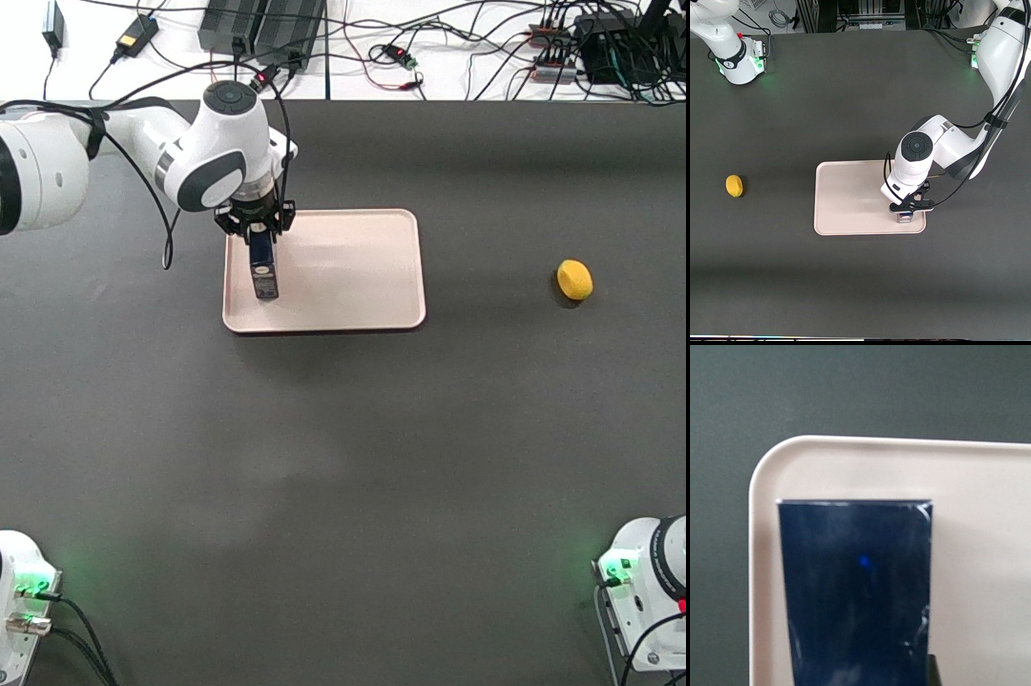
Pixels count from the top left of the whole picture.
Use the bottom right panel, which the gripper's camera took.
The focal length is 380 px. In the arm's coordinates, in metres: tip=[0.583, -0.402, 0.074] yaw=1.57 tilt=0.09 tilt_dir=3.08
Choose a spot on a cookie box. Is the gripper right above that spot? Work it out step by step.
Cookie box: at (854, 611)
Where the gripper would land: (868, 667)
Offset right in the image ≈ 0.000 m
Offset up in the image ≈ 0.038 m
Image right, in the arm's axes = (cos(yaw), sin(yaw)) = (cos(1.57), sin(1.57)) = (0.001, 1.000)
Image up, in the arm's axes = (-sin(yaw), cos(yaw)) = (-1.000, 0.001)
Move = offset right * image right + offset up * image up = 0.000 * (0.001, 1.000) + 0.038 * (-1.000, 0.001) = (-0.038, 0.000) m
Target = tip + move = (0.583, -0.402) + (-0.038, 0.000) = (0.545, -0.402) m
Distance to move = sqrt((-0.038)^2 + 0.000^2) = 0.038 m
Lined up (within 0.02 m)? 0.038 >= 0.02, so no
